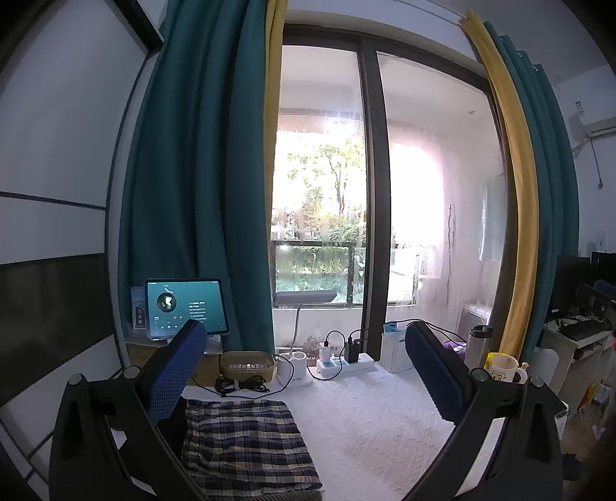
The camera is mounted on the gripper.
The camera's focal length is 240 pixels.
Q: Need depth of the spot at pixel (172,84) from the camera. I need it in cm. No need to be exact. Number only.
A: 54
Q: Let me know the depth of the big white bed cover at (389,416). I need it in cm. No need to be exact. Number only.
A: 46
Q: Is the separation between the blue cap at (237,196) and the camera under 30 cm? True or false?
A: Not in this picture
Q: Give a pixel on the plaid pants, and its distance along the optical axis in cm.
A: (246,443), 33 cm
